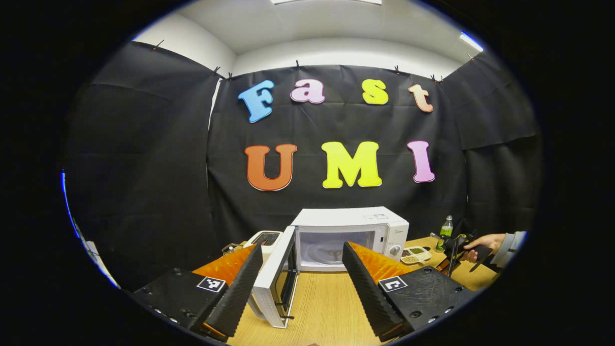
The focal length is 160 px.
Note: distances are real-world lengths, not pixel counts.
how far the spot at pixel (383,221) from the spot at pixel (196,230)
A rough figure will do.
99 centimeters.
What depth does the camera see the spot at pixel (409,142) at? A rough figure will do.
84 centimeters.
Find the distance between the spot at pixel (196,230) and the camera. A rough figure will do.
74 centimeters.
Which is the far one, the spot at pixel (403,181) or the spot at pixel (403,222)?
The spot at pixel (403,181).
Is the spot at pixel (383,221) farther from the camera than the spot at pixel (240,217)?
No.
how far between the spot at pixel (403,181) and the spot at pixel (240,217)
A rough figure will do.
102 centimeters.
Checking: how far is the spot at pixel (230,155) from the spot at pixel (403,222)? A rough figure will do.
99 centimeters.
